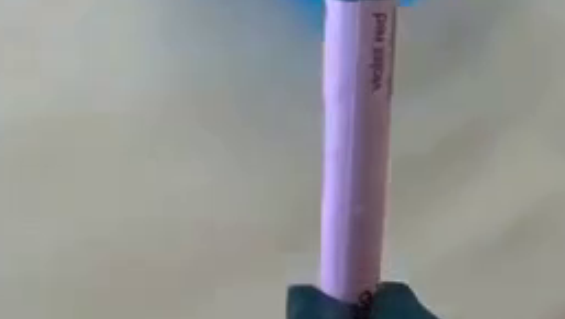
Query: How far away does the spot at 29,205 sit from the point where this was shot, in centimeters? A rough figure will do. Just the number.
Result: 23
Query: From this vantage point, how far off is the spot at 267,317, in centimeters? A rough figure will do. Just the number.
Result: 24
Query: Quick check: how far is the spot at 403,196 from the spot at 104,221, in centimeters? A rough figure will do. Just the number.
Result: 11
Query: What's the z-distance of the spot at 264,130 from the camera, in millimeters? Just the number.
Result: 262
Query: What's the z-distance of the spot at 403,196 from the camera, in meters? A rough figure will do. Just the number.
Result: 0.27
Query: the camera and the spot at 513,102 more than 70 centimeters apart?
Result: nope
